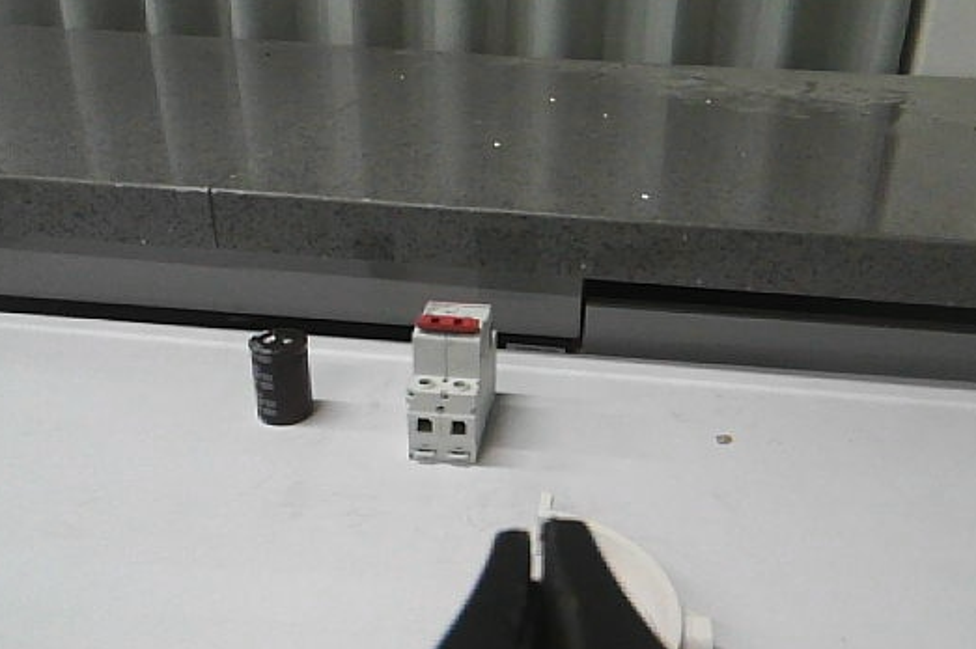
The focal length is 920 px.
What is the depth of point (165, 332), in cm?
60.7
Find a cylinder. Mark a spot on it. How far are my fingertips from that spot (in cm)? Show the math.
Where the fingertips would meet: at (558, 597), depth ≈ 11.7 cm
Cylinder: at (277, 349), depth ≈ 49.2 cm
Forward = object depth − fingertip depth = 49.2 − 11.7 = 37.5 cm
Right of the fingertips ≈ -14.1 cm
Down from the fingertips ≈ -3.0 cm
Distance = √(forward² + right² + down²) = √(37.5² + (-14.1)² + (-3.0)²) = 40.2 cm
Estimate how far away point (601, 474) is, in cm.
47.9
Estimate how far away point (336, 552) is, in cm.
41.6
